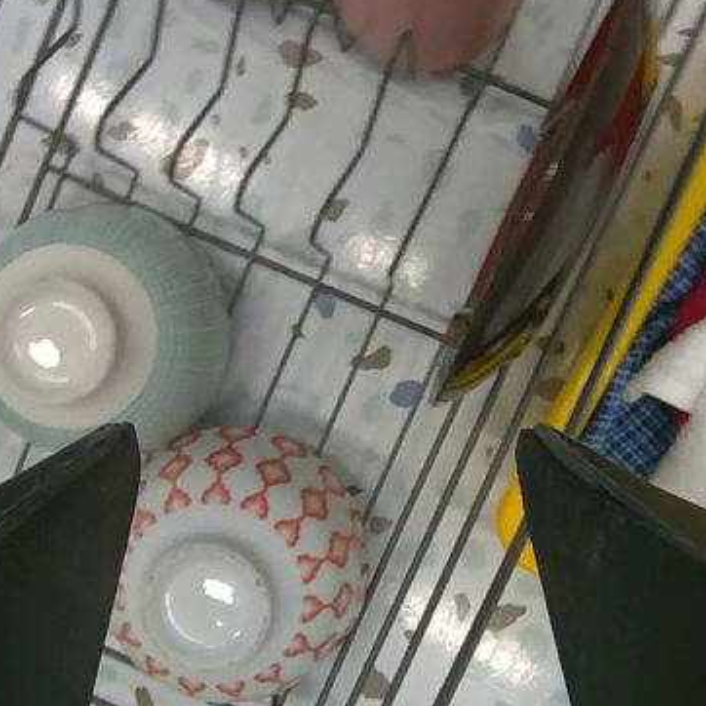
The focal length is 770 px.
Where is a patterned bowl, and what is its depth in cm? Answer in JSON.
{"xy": [244, 574], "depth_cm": 28.4}
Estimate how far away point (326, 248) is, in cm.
35.5
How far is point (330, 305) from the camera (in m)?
0.356
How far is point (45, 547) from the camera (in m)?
0.099
